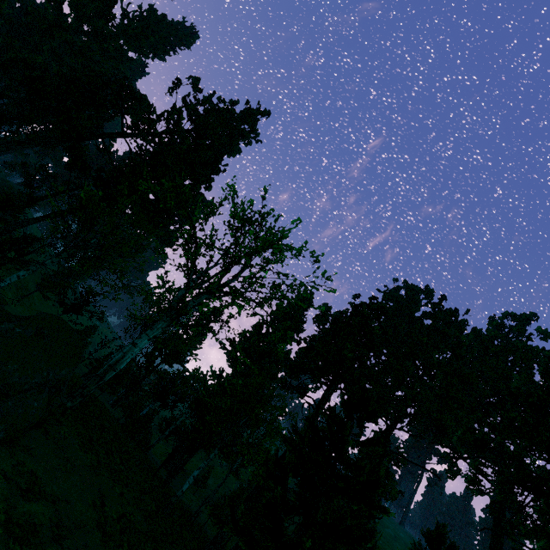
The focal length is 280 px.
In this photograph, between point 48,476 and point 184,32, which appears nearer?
point 48,476

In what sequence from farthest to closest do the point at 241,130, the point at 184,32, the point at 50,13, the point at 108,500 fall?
the point at 184,32 → the point at 50,13 → the point at 241,130 → the point at 108,500

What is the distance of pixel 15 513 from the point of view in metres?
9.55

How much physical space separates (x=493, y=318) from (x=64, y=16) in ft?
350

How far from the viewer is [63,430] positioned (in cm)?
1505

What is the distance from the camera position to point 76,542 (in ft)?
35.8

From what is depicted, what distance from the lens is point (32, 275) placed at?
5306 centimetres

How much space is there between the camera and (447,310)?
167 feet

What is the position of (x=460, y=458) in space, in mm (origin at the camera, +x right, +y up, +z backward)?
(26874, -26625, -39906)

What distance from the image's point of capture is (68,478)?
13.0 metres

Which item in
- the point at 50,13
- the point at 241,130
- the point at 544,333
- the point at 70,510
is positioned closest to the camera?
the point at 70,510

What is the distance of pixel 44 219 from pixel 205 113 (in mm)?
24531

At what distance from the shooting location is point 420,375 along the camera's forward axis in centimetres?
4331

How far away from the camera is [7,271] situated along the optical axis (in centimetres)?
4175

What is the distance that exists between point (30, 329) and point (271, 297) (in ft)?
59.0

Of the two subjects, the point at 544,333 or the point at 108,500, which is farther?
the point at 544,333

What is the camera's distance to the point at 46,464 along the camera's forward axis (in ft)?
41.5

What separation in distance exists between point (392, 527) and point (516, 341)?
61008 mm

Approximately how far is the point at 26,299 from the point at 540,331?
87171 mm

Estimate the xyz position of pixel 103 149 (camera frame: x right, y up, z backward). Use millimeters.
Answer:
(-22268, 16352, -35719)

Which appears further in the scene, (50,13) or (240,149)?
(50,13)

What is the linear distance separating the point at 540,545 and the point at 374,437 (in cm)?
1019

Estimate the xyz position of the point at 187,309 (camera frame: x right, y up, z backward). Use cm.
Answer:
(-653, -261, -2059)
